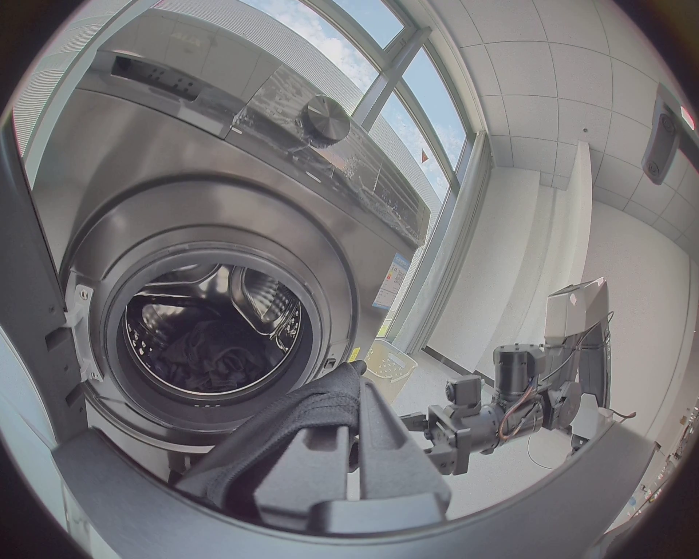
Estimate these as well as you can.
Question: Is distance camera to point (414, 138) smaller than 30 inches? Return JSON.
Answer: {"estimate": false}

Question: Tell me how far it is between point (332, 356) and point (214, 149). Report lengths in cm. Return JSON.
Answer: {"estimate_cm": 35.6}

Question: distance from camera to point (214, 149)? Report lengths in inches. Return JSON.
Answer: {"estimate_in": 5.2}

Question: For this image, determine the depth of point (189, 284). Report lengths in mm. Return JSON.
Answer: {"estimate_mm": 376}

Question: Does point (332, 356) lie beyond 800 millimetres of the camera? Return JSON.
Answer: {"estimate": false}

